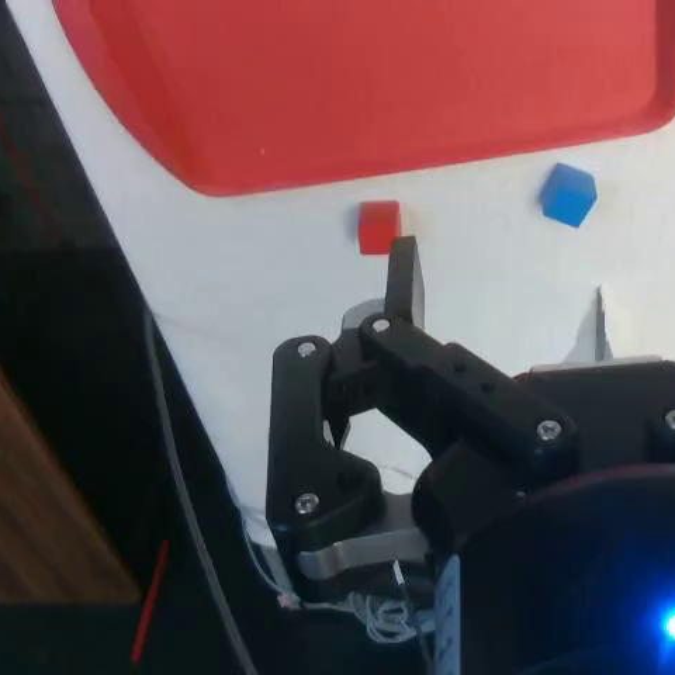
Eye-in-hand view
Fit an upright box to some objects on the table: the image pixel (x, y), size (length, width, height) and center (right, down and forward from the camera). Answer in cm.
1. blue cube: [567, 196], [3.2, 2.9, 2.8], [16.5, -10.4, 60.3] cm
2. red cube: [378, 222], [2.9, 2.5, 3.1], [3.3, -8.4, 64.4] cm

